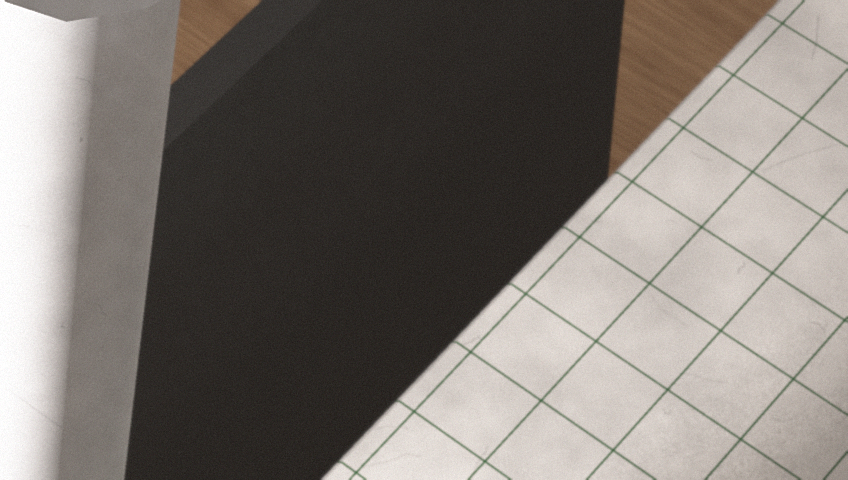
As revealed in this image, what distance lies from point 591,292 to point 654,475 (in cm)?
9.5

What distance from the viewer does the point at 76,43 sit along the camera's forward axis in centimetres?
65.0

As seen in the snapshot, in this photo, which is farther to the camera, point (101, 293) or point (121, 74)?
point (101, 293)

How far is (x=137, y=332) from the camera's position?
76.3 cm

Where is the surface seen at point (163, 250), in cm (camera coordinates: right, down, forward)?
(-11.2, 0.4, 132.8)

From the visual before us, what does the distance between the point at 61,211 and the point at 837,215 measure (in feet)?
2.427

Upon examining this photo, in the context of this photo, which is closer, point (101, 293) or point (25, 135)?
point (25, 135)

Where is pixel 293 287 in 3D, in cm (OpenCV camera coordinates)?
(-6.2, 2.2, 146.7)

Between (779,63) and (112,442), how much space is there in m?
0.701

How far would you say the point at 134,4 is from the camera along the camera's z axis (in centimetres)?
62.5

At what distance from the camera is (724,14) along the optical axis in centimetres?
263.2

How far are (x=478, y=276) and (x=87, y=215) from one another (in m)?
0.974

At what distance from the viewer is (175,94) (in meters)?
1.292

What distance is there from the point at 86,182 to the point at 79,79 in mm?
35

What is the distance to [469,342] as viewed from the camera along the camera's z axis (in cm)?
134.5

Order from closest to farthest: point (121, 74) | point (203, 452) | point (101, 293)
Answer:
1. point (121, 74)
2. point (101, 293)
3. point (203, 452)

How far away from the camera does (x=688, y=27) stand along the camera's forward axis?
8.608 ft

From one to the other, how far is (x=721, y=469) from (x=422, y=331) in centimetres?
35.8

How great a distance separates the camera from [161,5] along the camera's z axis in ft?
2.172

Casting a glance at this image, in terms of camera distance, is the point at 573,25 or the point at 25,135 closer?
the point at 25,135

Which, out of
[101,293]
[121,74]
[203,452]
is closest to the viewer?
[121,74]

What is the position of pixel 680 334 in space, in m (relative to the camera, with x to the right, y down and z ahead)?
(0.111, 0.041, 1.348)

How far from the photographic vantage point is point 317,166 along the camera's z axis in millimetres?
1412
